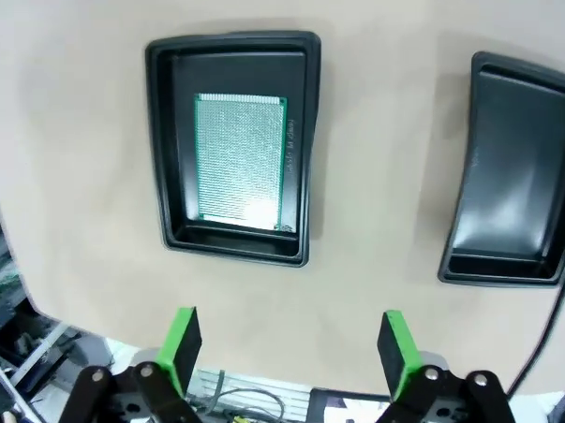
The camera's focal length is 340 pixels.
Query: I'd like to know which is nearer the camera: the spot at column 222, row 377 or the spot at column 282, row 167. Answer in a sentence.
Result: When the spot at column 222, row 377 and the spot at column 282, row 167 are compared by distance to the camera, the closer is the spot at column 282, row 167.
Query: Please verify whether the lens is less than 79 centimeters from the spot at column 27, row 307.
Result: No.
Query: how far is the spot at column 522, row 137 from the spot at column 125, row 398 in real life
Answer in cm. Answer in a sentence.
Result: The segment joining the spot at column 125, row 398 and the spot at column 522, row 137 has a length of 31.8 centimeters.
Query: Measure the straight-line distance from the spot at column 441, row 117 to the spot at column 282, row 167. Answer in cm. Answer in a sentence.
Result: distance from the spot at column 441, row 117 to the spot at column 282, row 167 is roughly 14.0 centimeters
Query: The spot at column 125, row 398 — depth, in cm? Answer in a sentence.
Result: Seen from the camera, the spot at column 125, row 398 lies at a depth of 9.2 centimeters.
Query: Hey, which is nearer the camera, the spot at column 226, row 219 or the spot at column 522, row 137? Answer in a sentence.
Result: Measured from the camera, the closer of the spot at column 226, row 219 and the spot at column 522, row 137 is the spot at column 522, row 137.
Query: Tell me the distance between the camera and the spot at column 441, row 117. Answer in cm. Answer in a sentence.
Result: Looking through the camera, the spot at column 441, row 117 is about 24.2 centimeters away.
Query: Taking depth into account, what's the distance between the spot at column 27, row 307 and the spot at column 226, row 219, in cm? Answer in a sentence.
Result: From the spot at column 27, row 307 to the spot at column 226, row 219 it is 242.6 centimeters.
